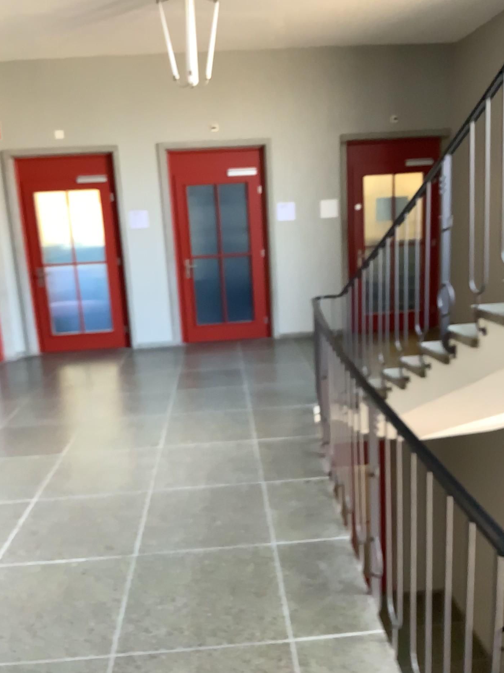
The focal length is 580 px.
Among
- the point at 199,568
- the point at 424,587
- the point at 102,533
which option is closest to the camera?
the point at 424,587

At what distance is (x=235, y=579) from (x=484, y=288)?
5.82ft

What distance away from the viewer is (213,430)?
14.5 ft

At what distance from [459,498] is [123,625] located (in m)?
1.63

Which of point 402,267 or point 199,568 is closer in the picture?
point 199,568

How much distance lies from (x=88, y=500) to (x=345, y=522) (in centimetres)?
151

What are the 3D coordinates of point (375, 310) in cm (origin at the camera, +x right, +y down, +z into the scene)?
(86, -18, 405)

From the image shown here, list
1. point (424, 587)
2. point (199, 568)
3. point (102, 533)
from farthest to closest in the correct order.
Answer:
point (102, 533), point (199, 568), point (424, 587)

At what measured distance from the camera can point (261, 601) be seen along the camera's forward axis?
2503 millimetres

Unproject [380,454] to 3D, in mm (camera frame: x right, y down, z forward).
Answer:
(492, 450, 2237)

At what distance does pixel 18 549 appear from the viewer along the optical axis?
298cm

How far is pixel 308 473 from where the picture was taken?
3659mm

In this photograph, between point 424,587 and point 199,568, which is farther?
point 199,568

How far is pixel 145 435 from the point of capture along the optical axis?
4.39 meters

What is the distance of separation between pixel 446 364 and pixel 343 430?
80 centimetres

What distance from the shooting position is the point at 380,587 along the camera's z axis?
236 cm

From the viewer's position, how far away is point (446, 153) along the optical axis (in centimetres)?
300

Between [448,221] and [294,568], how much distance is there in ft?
6.20

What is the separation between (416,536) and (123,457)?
2.60 meters

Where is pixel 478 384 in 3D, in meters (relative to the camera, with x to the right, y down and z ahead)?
(1.18, 0.25, 3.05)

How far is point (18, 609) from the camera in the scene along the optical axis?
253 cm

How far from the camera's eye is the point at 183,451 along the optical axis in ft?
13.3
